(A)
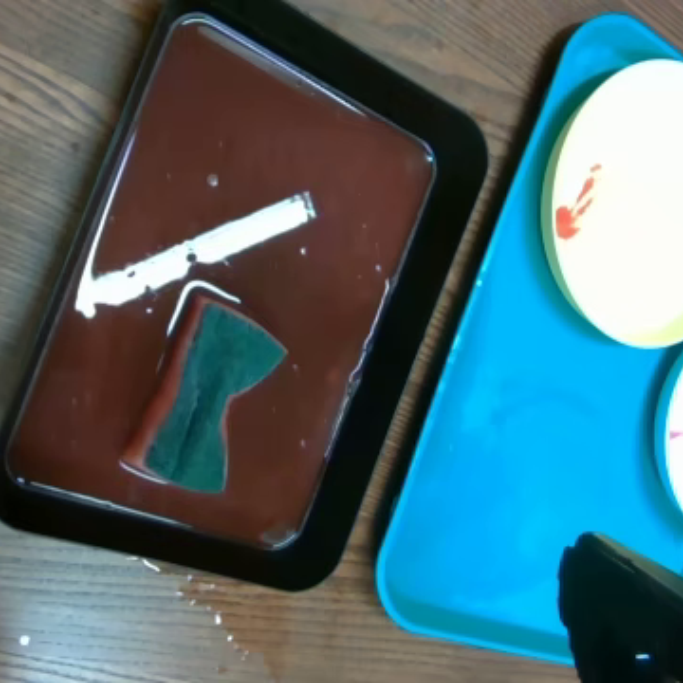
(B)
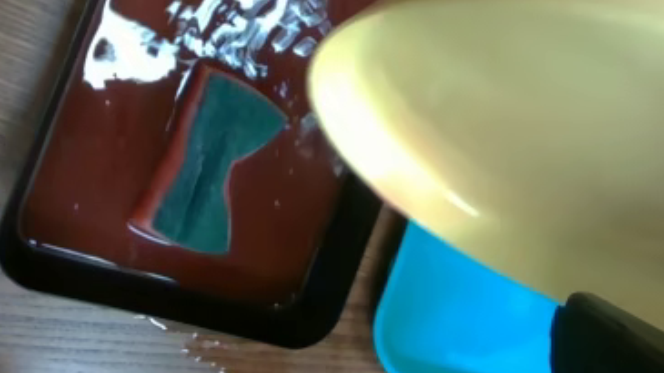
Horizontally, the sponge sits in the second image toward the left.
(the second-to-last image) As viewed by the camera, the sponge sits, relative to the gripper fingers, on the left.
